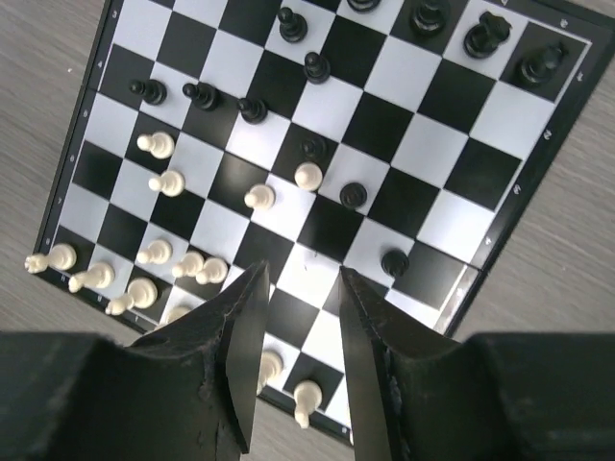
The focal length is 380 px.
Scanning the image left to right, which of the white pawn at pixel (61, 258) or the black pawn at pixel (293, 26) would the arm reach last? the black pawn
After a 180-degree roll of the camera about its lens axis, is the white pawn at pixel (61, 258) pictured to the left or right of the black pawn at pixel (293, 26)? right
